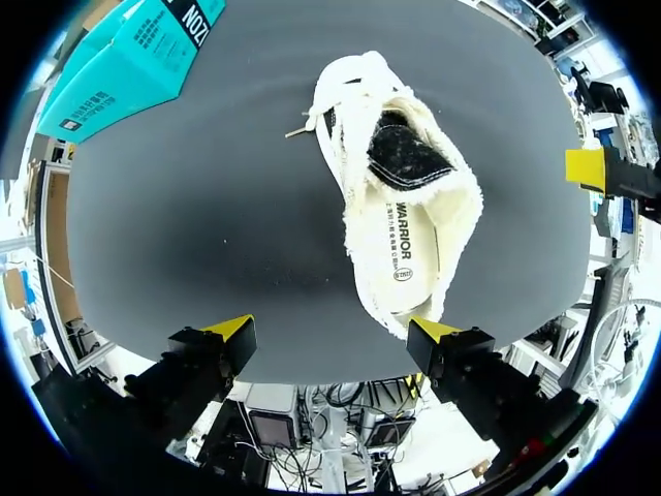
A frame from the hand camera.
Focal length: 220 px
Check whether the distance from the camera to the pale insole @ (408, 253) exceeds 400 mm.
Nope.
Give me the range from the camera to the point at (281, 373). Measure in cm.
21.5 cm.
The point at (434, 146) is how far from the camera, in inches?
4.6 in.
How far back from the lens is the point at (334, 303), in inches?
8.3 in.
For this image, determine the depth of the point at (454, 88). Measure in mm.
193 mm.
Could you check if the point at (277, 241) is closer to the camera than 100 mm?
Nope.
